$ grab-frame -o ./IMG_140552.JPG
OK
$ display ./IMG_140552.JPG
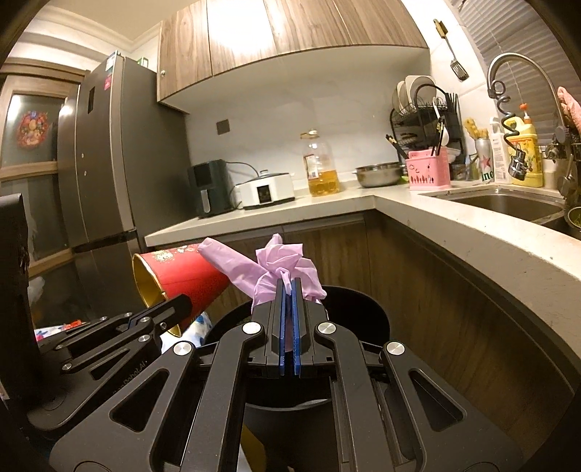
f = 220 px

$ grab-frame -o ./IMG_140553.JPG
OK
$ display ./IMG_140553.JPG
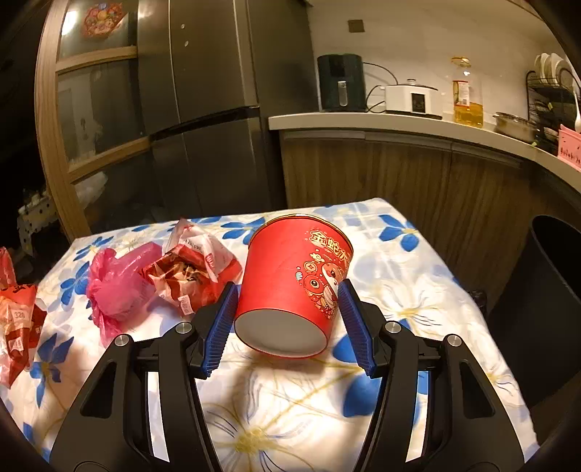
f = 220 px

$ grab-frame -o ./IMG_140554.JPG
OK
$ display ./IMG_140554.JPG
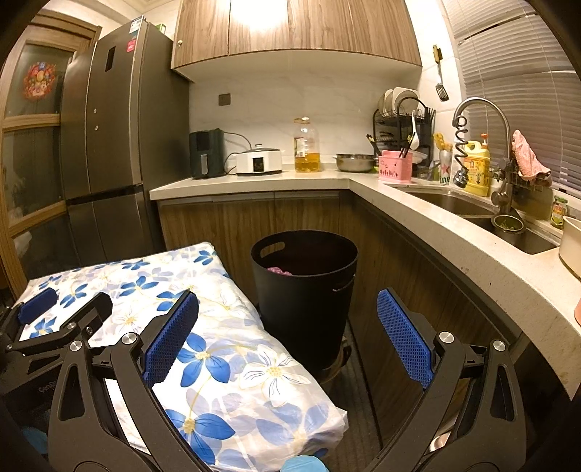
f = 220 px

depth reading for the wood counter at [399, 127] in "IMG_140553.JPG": 22 in
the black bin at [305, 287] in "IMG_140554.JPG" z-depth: 14 in
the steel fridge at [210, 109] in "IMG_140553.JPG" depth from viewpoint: 26 in
